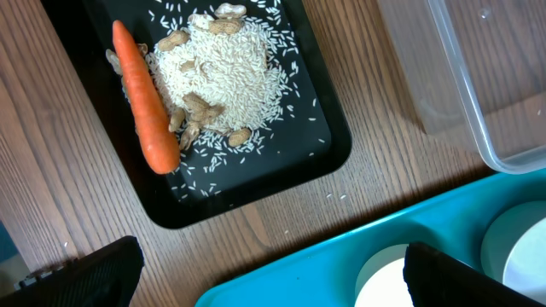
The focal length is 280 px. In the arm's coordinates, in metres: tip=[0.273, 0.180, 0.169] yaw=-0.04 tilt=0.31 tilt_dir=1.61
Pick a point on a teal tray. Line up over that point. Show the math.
Teal tray: at (308, 280)
Where the gripper would land: (277, 162)
Error right in the image ≈ 0.034 m
Error up in the image ≈ -0.123 m
Image right, in the arm's axes = (cos(yaw), sin(yaw)) = (cos(-0.04), sin(-0.04)) = (0.999, -0.040)
Image up, in the arm's axes = (-sin(yaw), cos(yaw)) = (0.040, 0.999)
Move = error right × image right + error up × image up = 0.034 × (0.999, -0.040) + (-0.123) × (0.040, 0.999) = (0.029, -0.124) m
Goal = tip + move = (0.273, 0.180) + (0.029, -0.124) = (0.302, 0.056) m
Distance to move = √(0.029² + (-0.124)²) = 0.127 m
Already lined up (within 0.02 m)? 0.127 ≥ 0.02, so no
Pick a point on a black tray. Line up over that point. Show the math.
Black tray: at (277, 170)
Where the gripper would land: (277, 162)
Error right in the image ≈ 0.000 m
Error up in the image ≈ -0.008 m
Image right, in the arm's axes = (cos(yaw), sin(yaw)) = (cos(-0.04), sin(-0.04)) = (0.999, -0.040)
Image up, in the arm's axes = (-sin(yaw), cos(yaw)) = (0.040, 0.999)
Move = error right × image right + error up × image up = 0.000 × (0.999, -0.040) + (-0.008) × (0.040, 0.999) = (0.000, -0.008) m
Goal = tip + move = (0.273, 0.180) + (0.000, -0.008) = (0.273, 0.172) m
Distance to move = √(0.000² + (-0.008)²) = 0.008 m
Already lined up (within 0.02 m)? 0.008 < 0.02, so yes
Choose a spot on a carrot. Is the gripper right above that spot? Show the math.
Carrot: at (158, 140)
Where the gripper would land: (277, 162)
Error right in the image ≈ -0.103 m
Error up in the image ≈ 0.022 m
Image right, in the arm's axes = (cos(yaw), sin(yaw)) = (cos(-0.04), sin(-0.04)) = (0.999, -0.040)
Image up, in the arm's axes = (-sin(yaw), cos(yaw)) = (0.040, 0.999)
Move = error right × image right + error up × image up = -0.103 × (0.999, -0.040) + 0.022 × (0.040, 0.999) = (-0.102, 0.026) m
Goal = tip + move = (0.273, 0.180) + (-0.102, 0.026) = (0.171, 0.206) m
Distance to move = √((-0.102)² + 0.026²) = 0.105 m
Lined up (within 0.02 m)? 0.105 ≥ 0.02, so no
